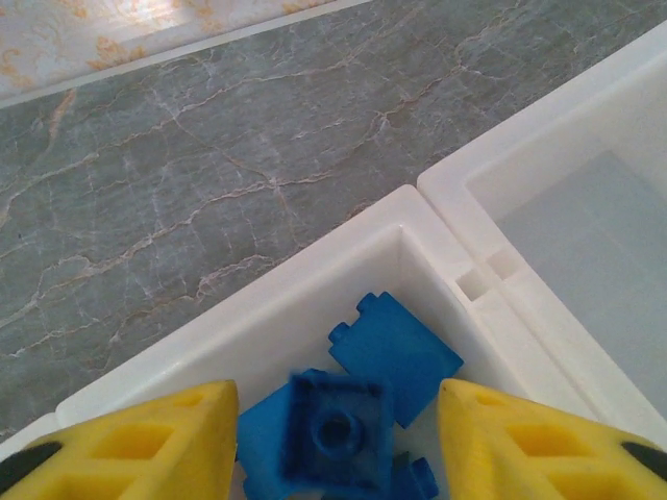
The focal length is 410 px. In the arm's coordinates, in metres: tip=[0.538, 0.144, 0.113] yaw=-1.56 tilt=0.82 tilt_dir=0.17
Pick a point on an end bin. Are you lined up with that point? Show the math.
End bin: pixel (584, 219)
Where the gripper would land if lowered straight down: (357, 398)
Error right in the image ≈ 0.098 m
Error up in the image ≈ 0.076 m
Image right, in the arm's axes = (cos(yaw), sin(yaw)) = (cos(-1.56), sin(-1.56)) = (0.011, -1.000)
Image up, in the arm's axes = (-sin(yaw), cos(yaw)) = (1.000, 0.011)
Move = error right × image right + error up × image up = 0.098 × (0.011, -1.000) + 0.076 × (1.000, 0.011) = (0.077, -0.097) m
Goal = tip + move = (0.538, 0.144) + (0.077, -0.097) = (0.615, 0.047) m
Distance to move = √(0.077² + (-0.097)²) = 0.124 m
Lined up (within 0.02 m)? 0.124 ≥ 0.02, so no
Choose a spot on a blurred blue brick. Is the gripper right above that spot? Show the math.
Blurred blue brick: pixel (339, 422)
Where the gripper would land if lowered straight down: (357, 398)
Error right in the image ≈ -0.006 m
Error up in the image ≈ -0.007 m
Image right, in the arm's axes = (cos(yaw), sin(yaw)) = (cos(-1.56), sin(-1.56)) = (0.011, -1.000)
Image up, in the arm's axes = (-sin(yaw), cos(yaw)) = (1.000, 0.011)
Move = error right × image right + error up × image up = -0.006 × (0.011, -1.000) + (-0.007) × (1.000, 0.011) = (-0.007, 0.006) m
Goal = tip + move = (0.538, 0.144) + (-0.007, 0.006) = (0.531, 0.150) m
Distance to move = √((-0.007)² + 0.006²) = 0.009 m
Lined up (within 0.02 m)? 0.009 < 0.02, so yes
